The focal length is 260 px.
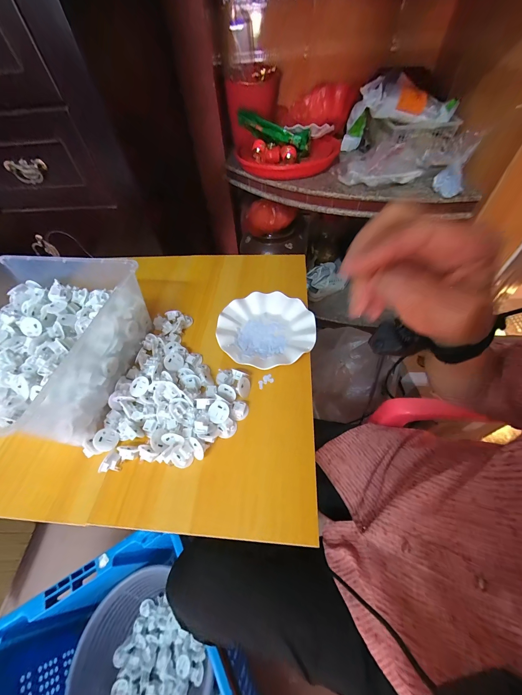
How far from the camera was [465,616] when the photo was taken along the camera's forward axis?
233 millimetres

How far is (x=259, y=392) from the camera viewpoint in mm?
446

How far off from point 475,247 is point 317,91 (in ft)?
3.364

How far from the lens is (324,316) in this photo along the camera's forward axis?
3.902 ft

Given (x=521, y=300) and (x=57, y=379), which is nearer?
(x=57, y=379)

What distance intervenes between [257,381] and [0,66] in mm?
689

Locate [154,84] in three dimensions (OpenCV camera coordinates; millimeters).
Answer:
(-381, -937, 911)

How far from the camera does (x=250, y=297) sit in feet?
1.784

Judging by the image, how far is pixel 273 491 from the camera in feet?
1.220

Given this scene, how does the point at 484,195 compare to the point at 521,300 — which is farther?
the point at 521,300

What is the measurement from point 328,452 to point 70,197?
81.9 cm

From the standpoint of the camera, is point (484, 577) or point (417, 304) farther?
point (484, 577)

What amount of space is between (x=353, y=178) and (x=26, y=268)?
835 millimetres

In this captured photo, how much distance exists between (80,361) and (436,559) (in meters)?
0.525

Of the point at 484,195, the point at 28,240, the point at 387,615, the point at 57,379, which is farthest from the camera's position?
the point at 28,240

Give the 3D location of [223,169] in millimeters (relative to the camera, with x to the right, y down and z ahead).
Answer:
(-164, -755, 1091)

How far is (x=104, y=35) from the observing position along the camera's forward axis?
0.810m

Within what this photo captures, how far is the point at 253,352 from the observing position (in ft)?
1.549

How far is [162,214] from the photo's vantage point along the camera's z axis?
1258mm

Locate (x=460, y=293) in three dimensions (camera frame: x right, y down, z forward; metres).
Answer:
(0.127, -0.034, 0.166)

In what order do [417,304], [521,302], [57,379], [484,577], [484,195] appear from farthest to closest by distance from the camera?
[521,302], [484,195], [57,379], [484,577], [417,304]

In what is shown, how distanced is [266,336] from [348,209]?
55.3 cm

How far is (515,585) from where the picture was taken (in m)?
0.215
